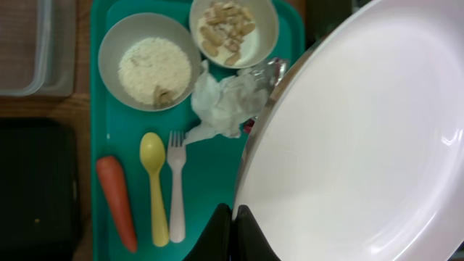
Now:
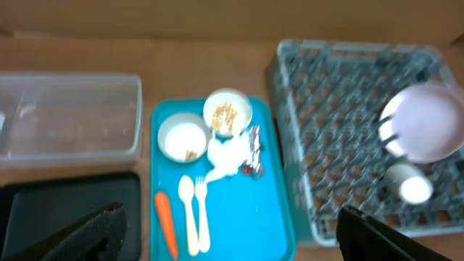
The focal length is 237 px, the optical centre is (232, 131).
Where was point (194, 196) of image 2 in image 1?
[165, 165]
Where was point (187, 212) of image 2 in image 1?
[152, 187]
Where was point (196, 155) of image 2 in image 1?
[172, 98]
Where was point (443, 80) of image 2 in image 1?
out of view
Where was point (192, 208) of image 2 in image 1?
[161, 182]
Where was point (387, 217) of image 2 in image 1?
hidden
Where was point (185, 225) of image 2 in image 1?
[150, 205]
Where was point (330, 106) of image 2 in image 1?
hidden
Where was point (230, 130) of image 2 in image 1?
[234, 56]
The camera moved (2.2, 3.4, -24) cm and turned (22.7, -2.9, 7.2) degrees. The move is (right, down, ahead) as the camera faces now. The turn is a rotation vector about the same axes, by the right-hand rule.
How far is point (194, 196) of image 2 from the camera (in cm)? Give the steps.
Same point in image 1: (165, 165)
Lens distortion: small
With the camera's turn undone = (165, 165) rotated by (-22.7, 2.9, -7.2) degrees = (180, 280)
Shift in y = 280 − 196 = 84 px
Pixels from centre = 280 − 131 = 149 px
Depth = (focal length × move down − pixels from centre × move ahead) / shift = (237 × 3.4 − 149 × (-24)) / 84 = (805.8 − (-3576)) / 84 = 4381.8 / 84 = 52.2 cm
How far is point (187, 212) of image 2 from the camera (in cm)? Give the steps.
Same point in image 1: (152, 187)
Lens distortion: small
With the camera's turn undone = (152, 187) rotated by (-22.7, 2.9, -7.2) degrees = (166, 313)
Shift in y = 313 − 212 = 101 px
Pixels from centre = 313 − 131 = 182 px
Depth = (focal length × move down − pixels from centre × move ahead) / shift = (237 × 3.4 − 182 × (-24)) / 101 = (805.8 − (-4368)) / 101 = 5173.8 / 101 = 51.2 cm
